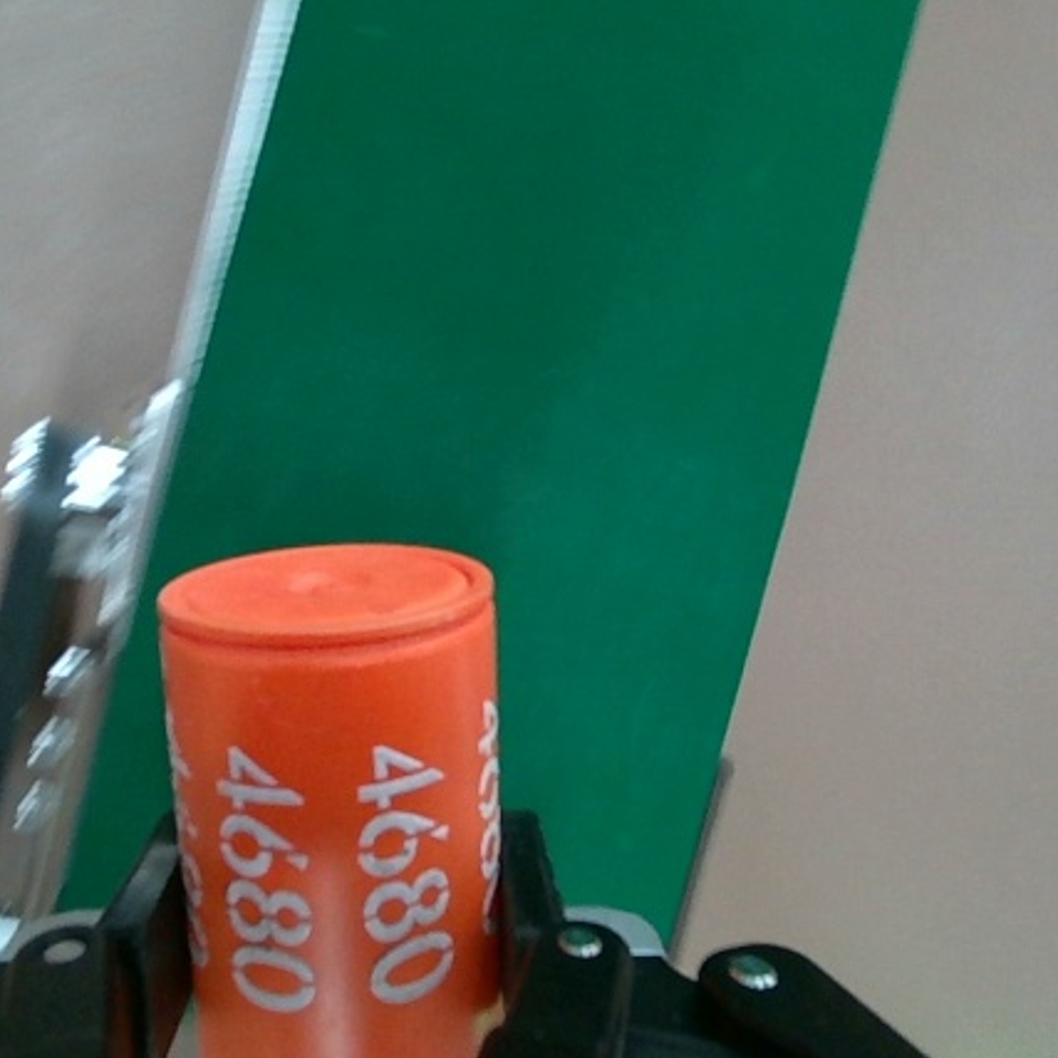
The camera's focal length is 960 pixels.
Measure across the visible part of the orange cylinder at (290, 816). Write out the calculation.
Real size ≈ 4.4 cm
Edge pixels: (179, 820), (496, 810)
Apparent size = sqrt((496 - 179)^2 + (820 - 810)^2) = 317 px
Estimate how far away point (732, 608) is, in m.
0.235
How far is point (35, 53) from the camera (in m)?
0.238
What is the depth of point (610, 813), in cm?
23.2
